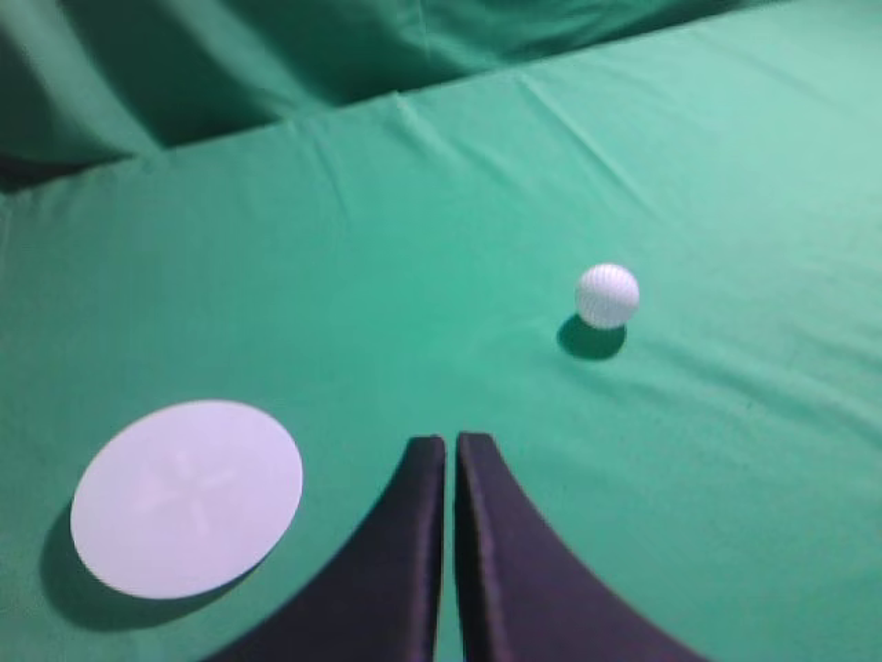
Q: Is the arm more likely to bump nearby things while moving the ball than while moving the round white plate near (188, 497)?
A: no
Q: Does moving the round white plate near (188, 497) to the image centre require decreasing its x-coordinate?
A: no
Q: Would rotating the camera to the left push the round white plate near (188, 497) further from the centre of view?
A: no
